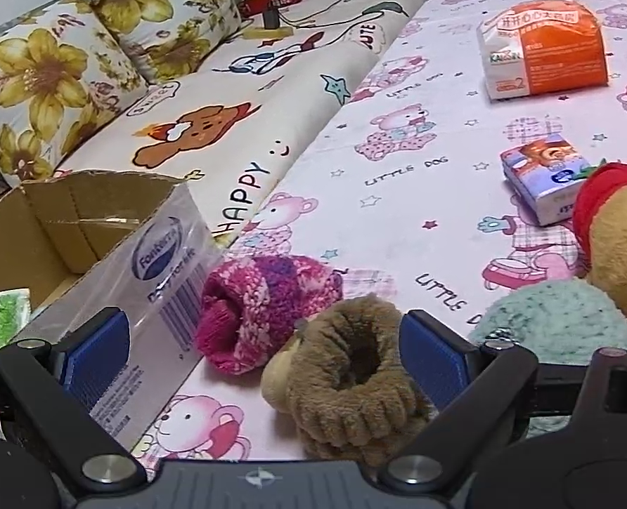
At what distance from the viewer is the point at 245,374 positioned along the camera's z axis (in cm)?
22.9

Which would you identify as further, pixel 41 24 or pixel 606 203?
pixel 41 24

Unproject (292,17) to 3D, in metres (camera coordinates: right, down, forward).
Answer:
(-0.054, -0.706, 1.454)

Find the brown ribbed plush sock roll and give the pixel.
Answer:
[351,386]

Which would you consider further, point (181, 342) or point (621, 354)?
point (181, 342)

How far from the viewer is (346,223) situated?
0.366 meters

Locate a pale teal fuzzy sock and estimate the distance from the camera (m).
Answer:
[554,316], 0.146 m

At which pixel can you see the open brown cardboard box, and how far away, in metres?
(98, 210), 0.343 metres

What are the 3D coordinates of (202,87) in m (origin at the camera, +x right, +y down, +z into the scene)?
(-0.256, -0.386, 1.150)

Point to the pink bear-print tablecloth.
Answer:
(505,182)

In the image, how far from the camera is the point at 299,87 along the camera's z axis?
92.1 cm

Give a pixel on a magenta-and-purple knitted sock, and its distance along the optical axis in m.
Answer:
[259,309], 0.211 m

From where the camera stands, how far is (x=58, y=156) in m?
0.967

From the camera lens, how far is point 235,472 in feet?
0.181

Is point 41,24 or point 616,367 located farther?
point 41,24

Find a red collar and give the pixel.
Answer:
(602, 196)

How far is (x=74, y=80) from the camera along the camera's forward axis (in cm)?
100.2

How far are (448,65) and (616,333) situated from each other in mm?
477

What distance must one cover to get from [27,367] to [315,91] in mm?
900

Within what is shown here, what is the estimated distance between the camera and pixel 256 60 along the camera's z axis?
1.191m

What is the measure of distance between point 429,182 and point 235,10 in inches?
54.26

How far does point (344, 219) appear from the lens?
371 mm

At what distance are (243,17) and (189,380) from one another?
160.0 centimetres
